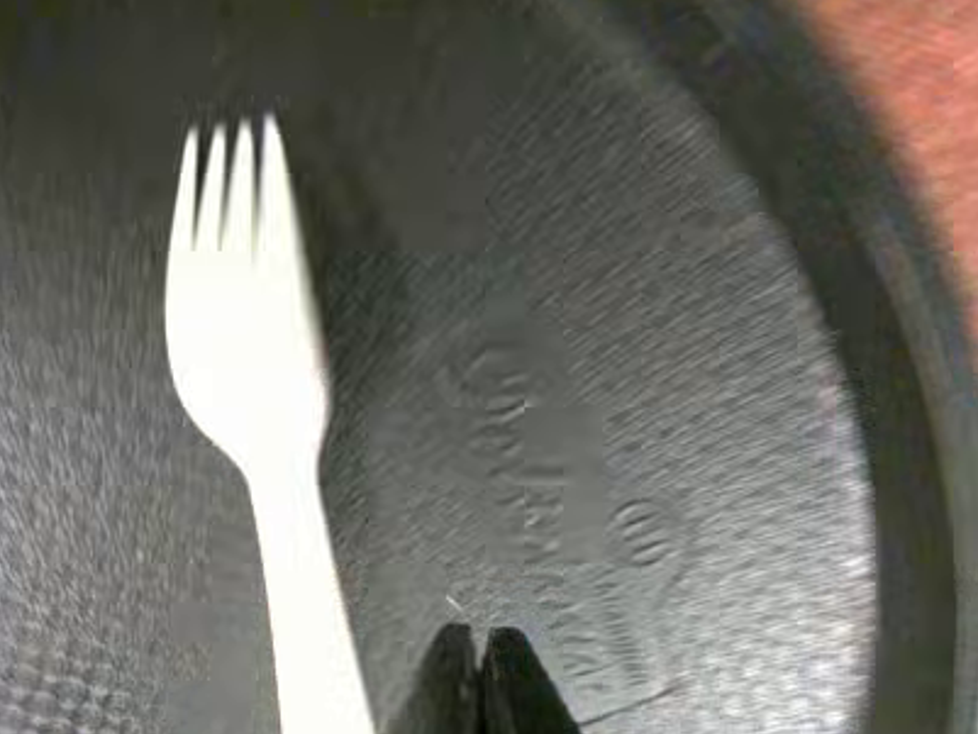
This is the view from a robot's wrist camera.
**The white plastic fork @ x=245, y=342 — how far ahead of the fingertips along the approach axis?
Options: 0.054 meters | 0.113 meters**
0.054 meters

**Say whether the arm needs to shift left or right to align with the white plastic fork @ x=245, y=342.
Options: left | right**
left

